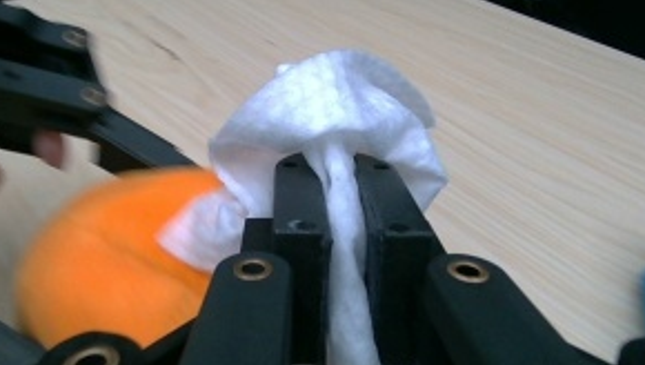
What's the camera's distance to the wipe @ (328, 127)? Tell me briefly.
Depth: 10 cm.
From where the camera stands, is the toy @ (107, 261) or pixel (345, 328) closer? Tell me briefly.
Pixel (345, 328), it seems.
Could you estimate how far pixel (441, 321) is from the camera? Tell me briefly.
Its depth is about 6 cm.
Which is farther from the spot the photo was taken from, pixel (38, 141) or pixel (361, 23)? Tell me briefly.
Pixel (361, 23), I'd say.
